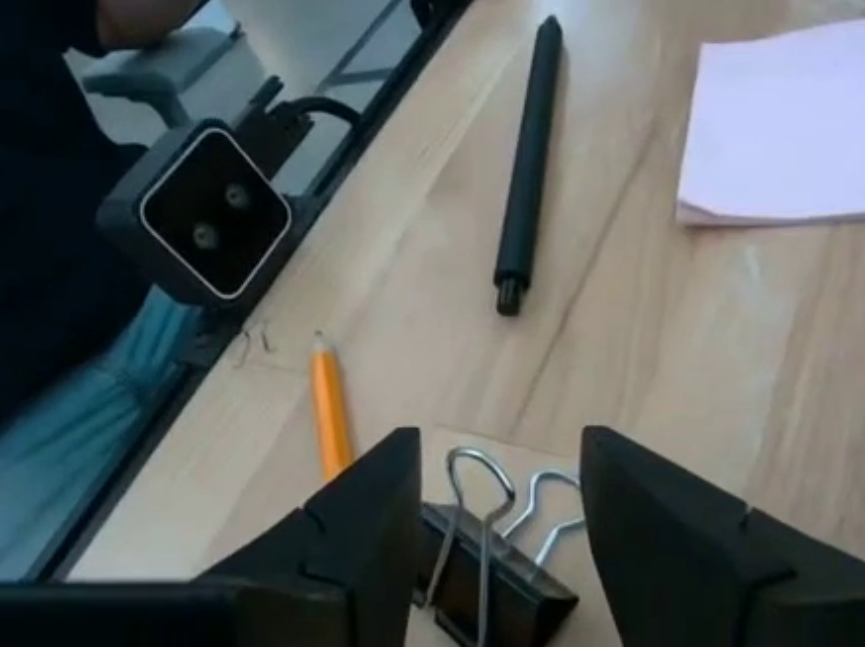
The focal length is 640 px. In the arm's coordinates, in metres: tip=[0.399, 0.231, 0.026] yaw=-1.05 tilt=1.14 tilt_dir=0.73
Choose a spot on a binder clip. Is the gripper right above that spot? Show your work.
Binder clip: pixel (493, 580)
Going straight down, the gripper lands at: (553, 529)
Error right in the image: about -0.011 m
Error up in the image: about -0.012 m
Image right, in the arm's axes = (cos(yaw), sin(yaw)) = (cos(-1.05), sin(-1.05)) = (0.498, -0.867)
Image up, in the arm's axes = (-sin(yaw), cos(yaw)) = (0.867, 0.498)
Move = error right * image right + error up * image up = -0.011 * (0.498, -0.867) + (-0.012) * (0.867, 0.498) = (-0.016, 0.004) m
New position = tip + move = (0.399, 0.231) + (-0.016, 0.004) = (0.383, 0.235) m
Length of the move = sqrt((-0.016)^2 + 0.004^2) = 0.016 m
Lined up (within 0.02 m)? 0.016 < 0.02, so yes
